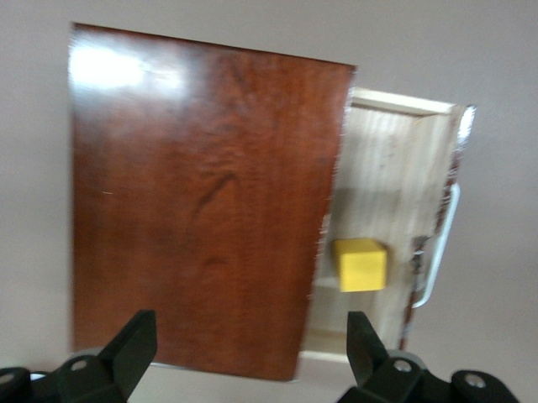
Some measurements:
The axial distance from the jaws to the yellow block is 21.3 centimetres.
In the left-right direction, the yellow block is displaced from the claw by 11.2 centimetres to the right.
